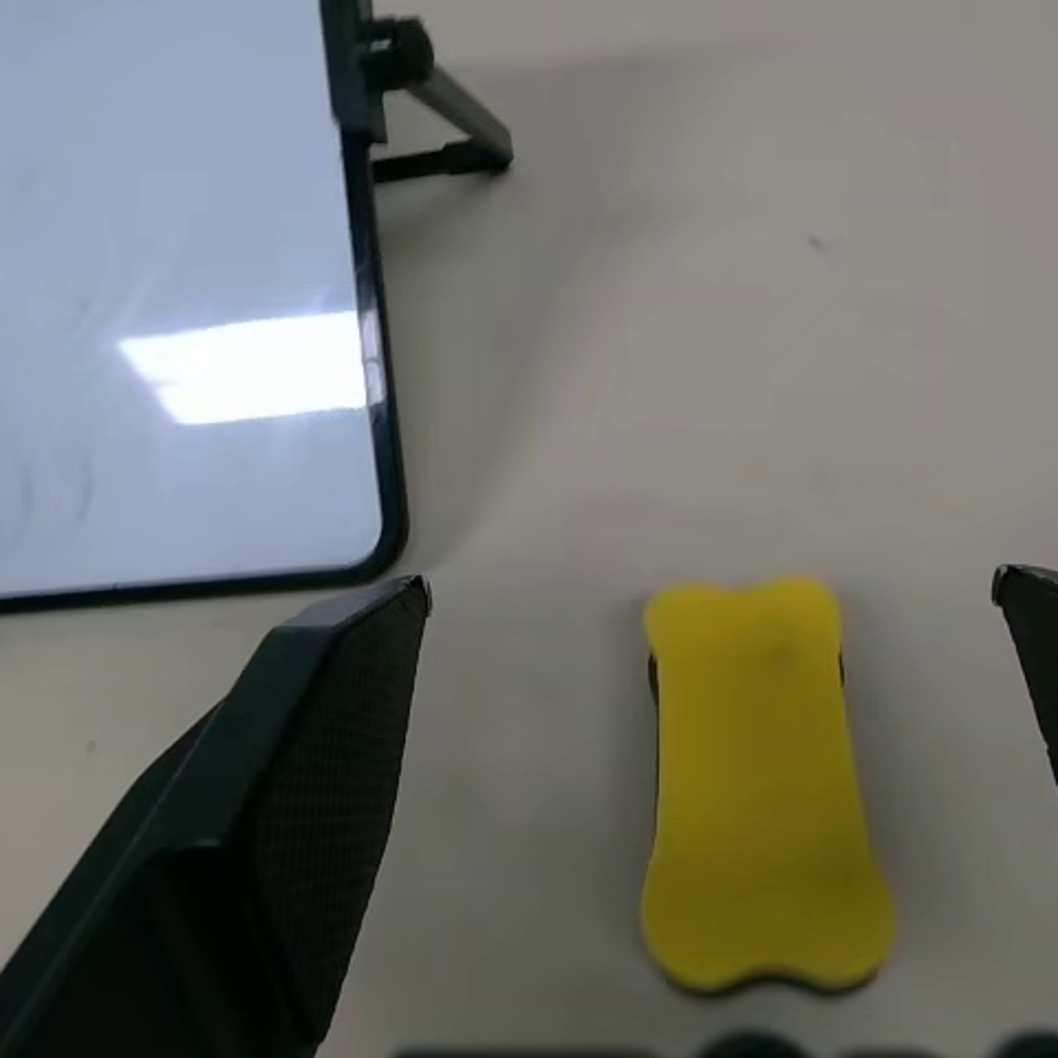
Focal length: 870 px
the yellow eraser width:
0.033 metres.
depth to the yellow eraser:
0.144 metres.
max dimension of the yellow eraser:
0.066 metres.
